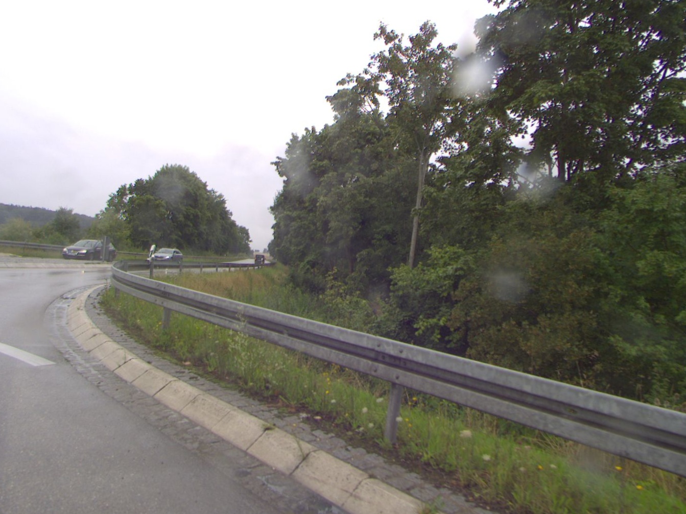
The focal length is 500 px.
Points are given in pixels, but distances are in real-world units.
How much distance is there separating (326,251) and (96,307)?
76.2ft

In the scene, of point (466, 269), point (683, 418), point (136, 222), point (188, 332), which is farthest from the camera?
point (136, 222)

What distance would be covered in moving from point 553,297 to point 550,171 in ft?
16.5

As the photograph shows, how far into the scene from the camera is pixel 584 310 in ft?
26.7

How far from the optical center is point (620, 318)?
7608 millimetres

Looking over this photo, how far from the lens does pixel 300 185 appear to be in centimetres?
3381

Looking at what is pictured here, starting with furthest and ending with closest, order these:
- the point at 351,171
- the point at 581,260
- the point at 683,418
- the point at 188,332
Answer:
the point at 351,171
the point at 581,260
the point at 188,332
the point at 683,418

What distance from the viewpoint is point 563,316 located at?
8029 millimetres

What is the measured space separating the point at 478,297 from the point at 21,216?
4309 centimetres

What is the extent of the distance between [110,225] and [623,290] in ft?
183

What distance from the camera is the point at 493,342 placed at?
8.46 meters

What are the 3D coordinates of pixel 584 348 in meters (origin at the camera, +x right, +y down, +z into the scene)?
(3.83, 1.40, 8.23)

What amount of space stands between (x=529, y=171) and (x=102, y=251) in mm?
24771

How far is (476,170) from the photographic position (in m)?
12.9

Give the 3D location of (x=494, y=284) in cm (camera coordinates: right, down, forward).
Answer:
(277, 49, 940)

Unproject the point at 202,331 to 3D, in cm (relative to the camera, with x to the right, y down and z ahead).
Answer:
(-200, 101, 703)

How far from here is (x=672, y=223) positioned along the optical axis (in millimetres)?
7433

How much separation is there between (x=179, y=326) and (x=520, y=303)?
5.71m

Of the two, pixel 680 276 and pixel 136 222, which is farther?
pixel 136 222

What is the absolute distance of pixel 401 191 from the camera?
24.8m

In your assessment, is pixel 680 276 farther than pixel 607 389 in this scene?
No

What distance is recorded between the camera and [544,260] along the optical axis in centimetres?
900

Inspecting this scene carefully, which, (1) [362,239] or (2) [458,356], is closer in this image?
(2) [458,356]
